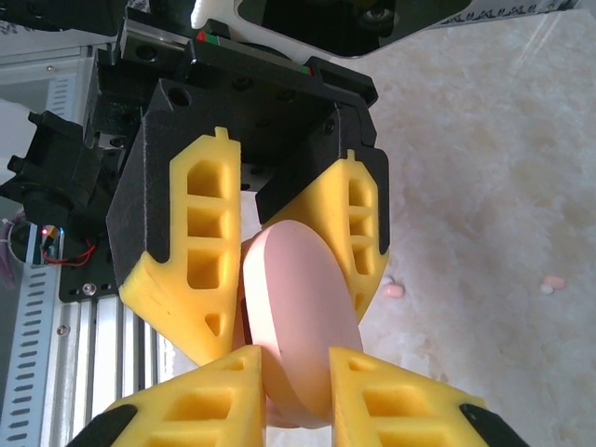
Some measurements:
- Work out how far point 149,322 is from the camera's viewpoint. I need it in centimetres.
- 10.3 centimetres.
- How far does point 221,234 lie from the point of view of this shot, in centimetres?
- 10.0 centimetres.
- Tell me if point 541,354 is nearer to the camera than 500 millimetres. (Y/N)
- Y.
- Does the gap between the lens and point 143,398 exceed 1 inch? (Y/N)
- Y.
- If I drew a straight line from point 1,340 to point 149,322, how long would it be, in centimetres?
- 41.1 centimetres.
